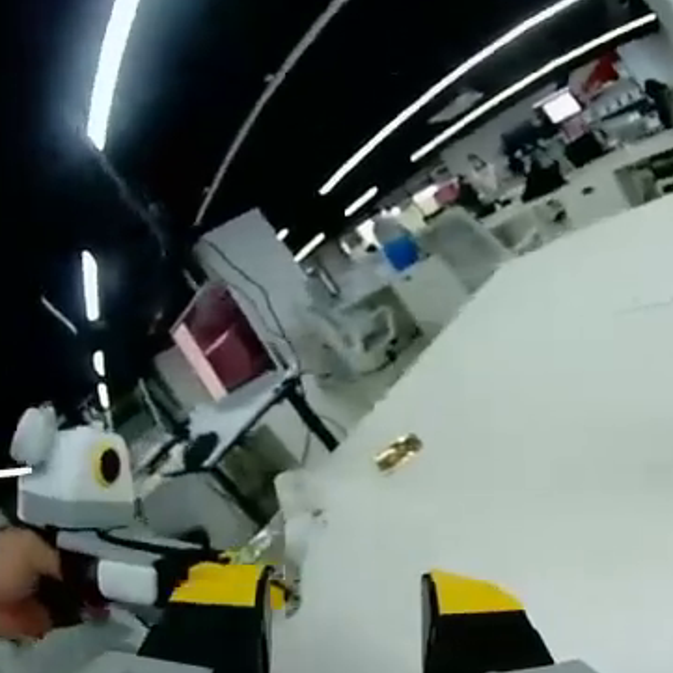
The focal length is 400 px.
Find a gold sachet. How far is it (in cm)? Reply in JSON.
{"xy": [394, 455], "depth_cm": 49.1}
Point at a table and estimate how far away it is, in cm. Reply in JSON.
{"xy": [614, 483], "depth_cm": 22.7}
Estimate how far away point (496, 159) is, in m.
4.146
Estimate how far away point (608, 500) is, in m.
0.220
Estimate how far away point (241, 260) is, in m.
4.397
